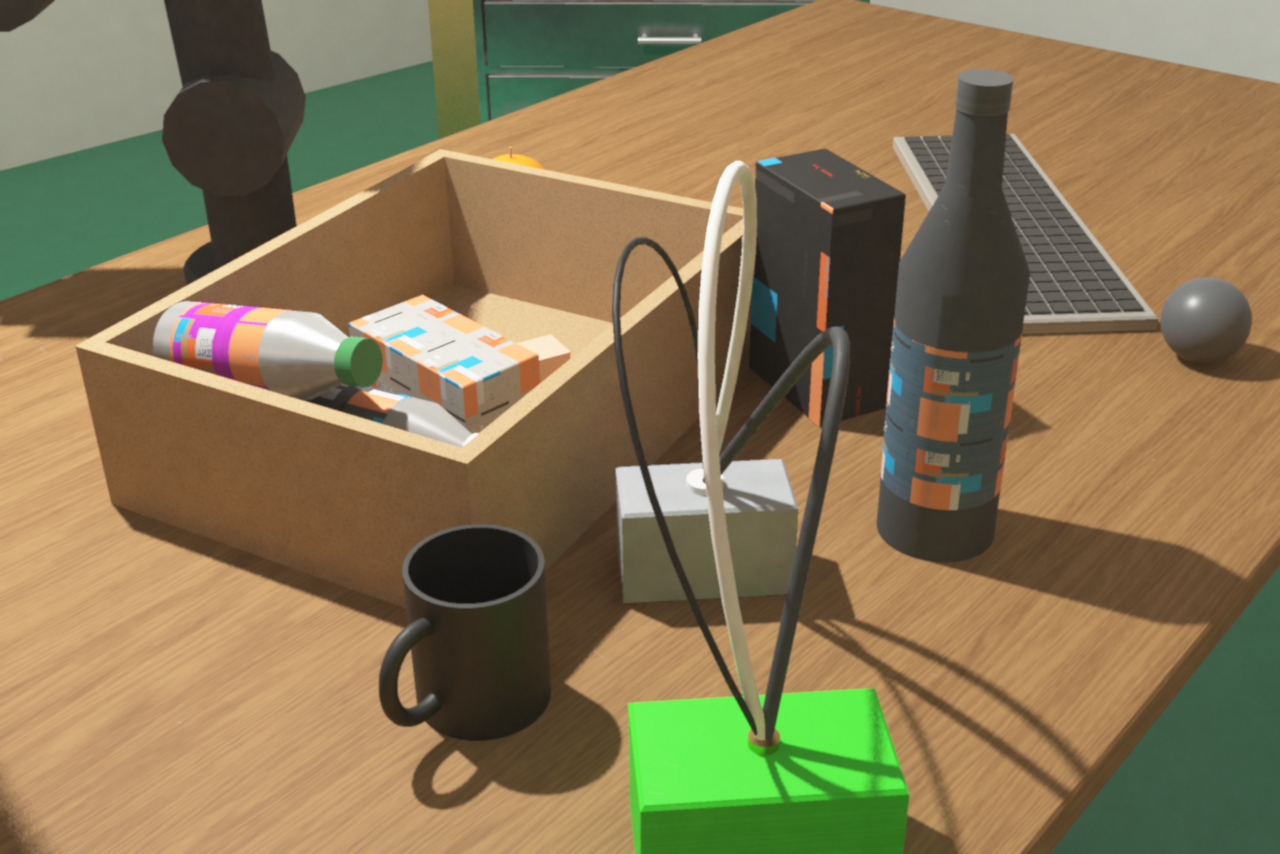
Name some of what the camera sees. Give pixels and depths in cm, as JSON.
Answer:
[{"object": "box", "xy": [825, 276], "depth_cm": 102.8}, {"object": "mug", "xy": [472, 645], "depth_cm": 77.2}]

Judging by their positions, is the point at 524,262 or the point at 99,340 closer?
the point at 99,340

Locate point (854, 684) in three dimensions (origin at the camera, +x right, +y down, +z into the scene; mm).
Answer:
(121, 146, 843)

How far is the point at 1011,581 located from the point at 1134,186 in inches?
27.63

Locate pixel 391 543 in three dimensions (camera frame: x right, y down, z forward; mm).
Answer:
(-147, 69, 885)

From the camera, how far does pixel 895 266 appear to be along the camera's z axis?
3.438 ft

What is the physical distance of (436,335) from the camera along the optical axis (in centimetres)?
103.9

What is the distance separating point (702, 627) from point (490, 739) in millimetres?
197

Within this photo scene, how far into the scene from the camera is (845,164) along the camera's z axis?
3.512ft

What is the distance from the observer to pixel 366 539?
89.5 cm

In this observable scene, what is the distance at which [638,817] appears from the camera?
2.239 feet

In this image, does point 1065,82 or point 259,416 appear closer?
point 259,416

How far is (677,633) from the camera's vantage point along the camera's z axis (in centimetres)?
88.4

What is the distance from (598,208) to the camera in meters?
1.182

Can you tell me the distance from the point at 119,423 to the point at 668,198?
440 millimetres

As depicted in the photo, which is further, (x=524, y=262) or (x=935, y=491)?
(x=524, y=262)

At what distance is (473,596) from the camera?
0.845 m

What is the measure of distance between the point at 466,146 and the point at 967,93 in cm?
87.1
